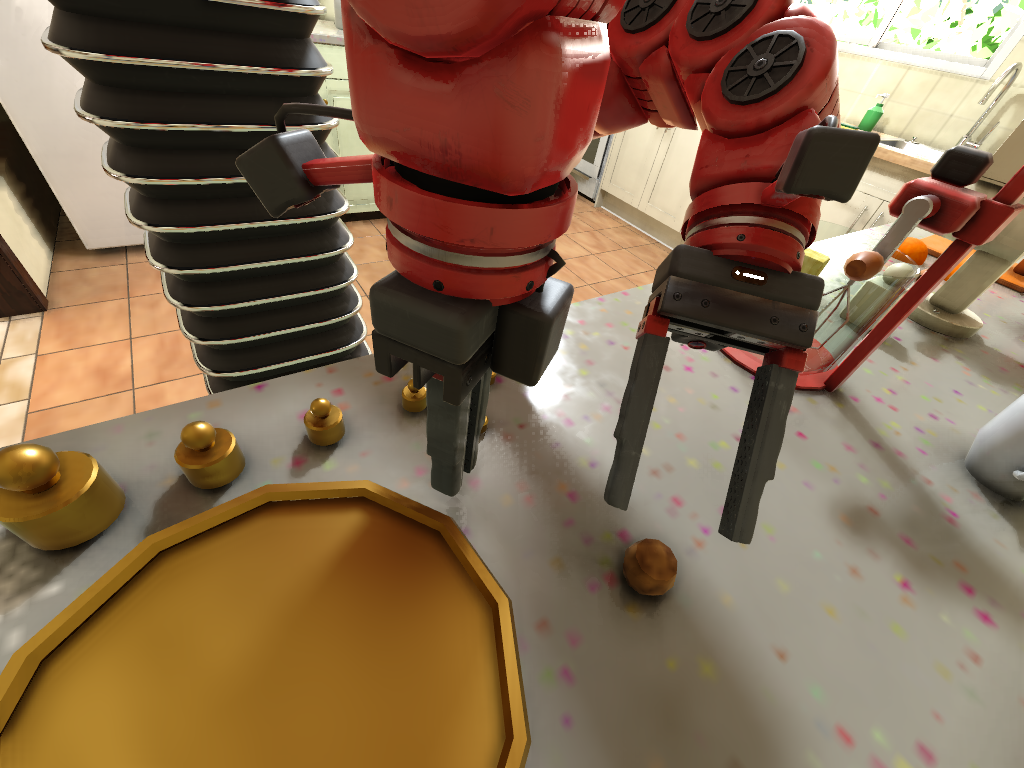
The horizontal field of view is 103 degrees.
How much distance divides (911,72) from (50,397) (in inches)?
157.55

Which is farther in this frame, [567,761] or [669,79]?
[669,79]

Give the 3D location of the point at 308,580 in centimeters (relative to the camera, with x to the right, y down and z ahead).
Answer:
(-7.6, 7.3, 15.3)

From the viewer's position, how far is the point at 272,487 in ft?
0.56

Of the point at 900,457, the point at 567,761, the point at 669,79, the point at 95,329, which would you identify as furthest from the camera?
the point at 95,329

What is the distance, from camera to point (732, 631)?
0.821 ft

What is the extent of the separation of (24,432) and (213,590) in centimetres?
173.7

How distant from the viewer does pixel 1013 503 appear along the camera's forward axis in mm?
365

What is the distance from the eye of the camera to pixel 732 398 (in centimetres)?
41.3

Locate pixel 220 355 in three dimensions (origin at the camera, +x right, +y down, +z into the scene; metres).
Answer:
(-0.562, -0.055, 0.795)

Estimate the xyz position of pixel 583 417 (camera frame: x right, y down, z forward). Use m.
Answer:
(0.063, 0.029, 0.362)

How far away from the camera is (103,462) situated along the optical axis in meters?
0.27

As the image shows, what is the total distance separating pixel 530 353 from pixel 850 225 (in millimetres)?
2648

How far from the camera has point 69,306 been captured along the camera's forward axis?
164.7 centimetres

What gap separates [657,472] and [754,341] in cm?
13.8

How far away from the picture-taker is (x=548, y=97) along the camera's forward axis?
3.88 inches

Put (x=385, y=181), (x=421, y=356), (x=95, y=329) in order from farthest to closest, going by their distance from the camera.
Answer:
(x=95, y=329), (x=421, y=356), (x=385, y=181)

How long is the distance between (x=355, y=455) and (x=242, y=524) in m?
0.14

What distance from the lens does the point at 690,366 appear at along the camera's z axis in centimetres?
44.1

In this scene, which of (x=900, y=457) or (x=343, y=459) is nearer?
(x=343, y=459)

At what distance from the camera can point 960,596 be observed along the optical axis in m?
0.29

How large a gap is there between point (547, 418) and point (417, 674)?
236mm

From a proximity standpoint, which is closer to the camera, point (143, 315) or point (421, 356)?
point (421, 356)
